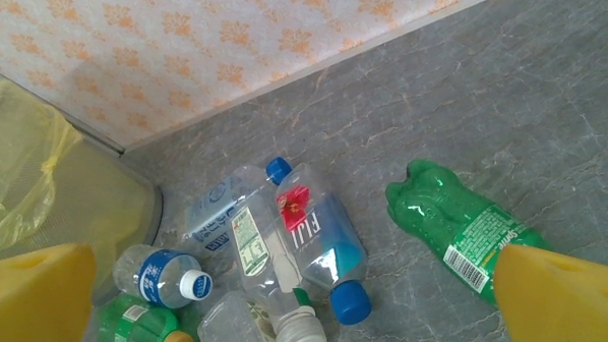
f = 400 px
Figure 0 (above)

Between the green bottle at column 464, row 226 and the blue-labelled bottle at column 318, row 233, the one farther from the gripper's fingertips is the blue-labelled bottle.
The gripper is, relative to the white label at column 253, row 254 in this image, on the right.
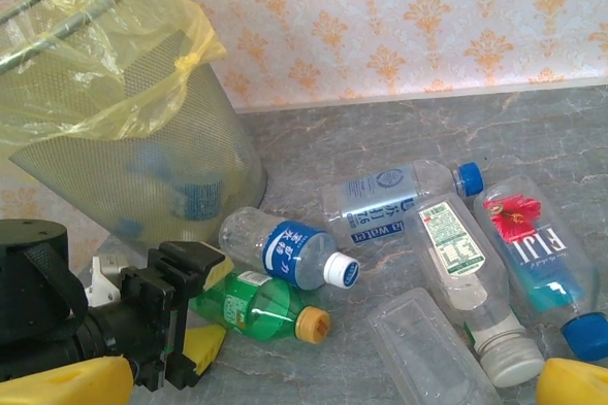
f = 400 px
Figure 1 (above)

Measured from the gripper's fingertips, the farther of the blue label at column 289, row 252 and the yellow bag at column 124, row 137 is the yellow bag.
